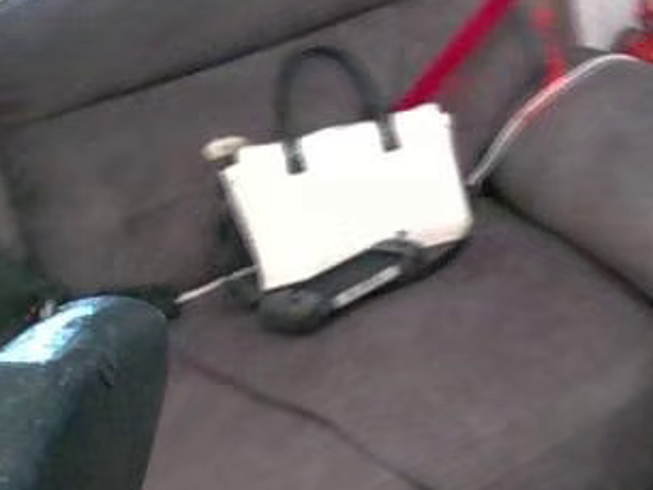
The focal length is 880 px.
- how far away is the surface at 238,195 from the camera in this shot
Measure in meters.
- The range from the camera to the surface at 238,195 is 1.118 m.
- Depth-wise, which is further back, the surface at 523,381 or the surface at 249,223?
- Of the surface at 523,381 and the surface at 249,223, the one sitting further away is the surface at 249,223.
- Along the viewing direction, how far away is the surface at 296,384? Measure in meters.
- The surface at 296,384 sits 0.926 m from the camera.
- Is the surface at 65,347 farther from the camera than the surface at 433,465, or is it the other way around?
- Ranking the surface at 65,347 and the surface at 433,465 by depth, the farther comes out as the surface at 433,465.
